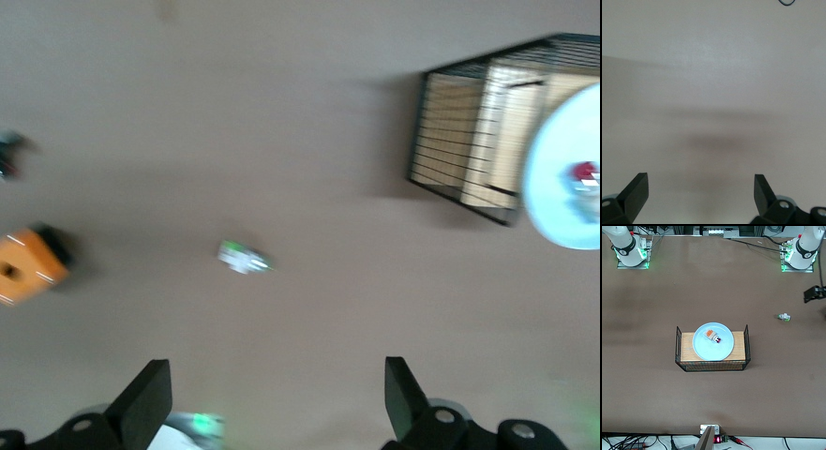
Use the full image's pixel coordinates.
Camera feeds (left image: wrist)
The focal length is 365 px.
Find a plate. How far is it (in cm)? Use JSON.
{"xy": [554, 202], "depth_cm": 40.9}
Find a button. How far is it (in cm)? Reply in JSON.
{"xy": [583, 177], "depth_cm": 39.3}
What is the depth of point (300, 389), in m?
0.660
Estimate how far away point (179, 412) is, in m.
0.652
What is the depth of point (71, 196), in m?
0.518
